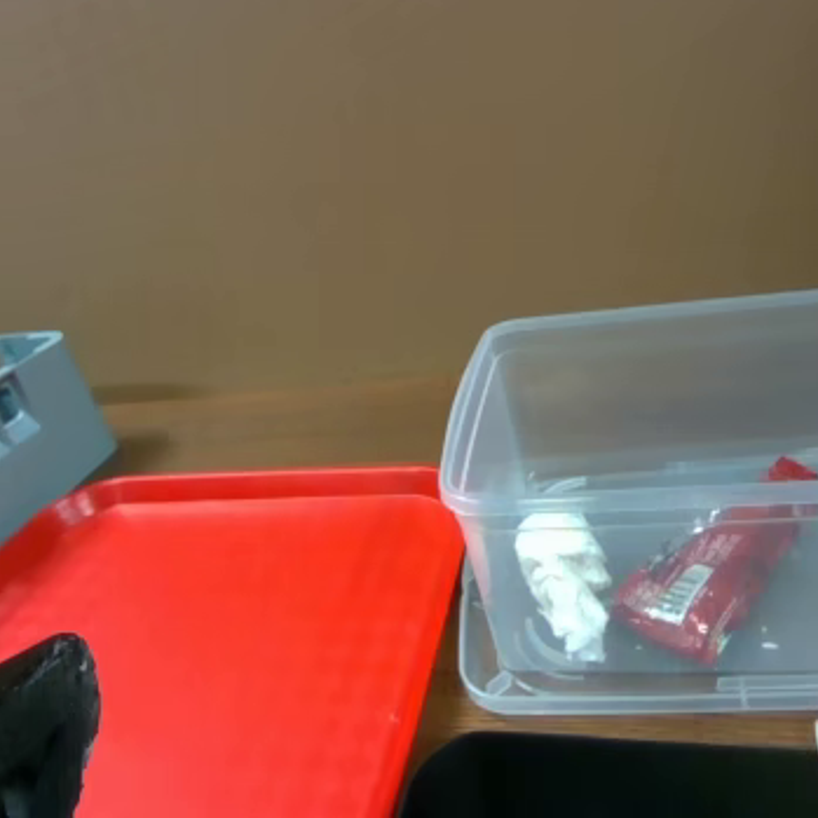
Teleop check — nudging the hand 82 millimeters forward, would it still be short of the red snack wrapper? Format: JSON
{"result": true}
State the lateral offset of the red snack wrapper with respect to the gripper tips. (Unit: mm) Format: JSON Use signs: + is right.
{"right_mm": 84}
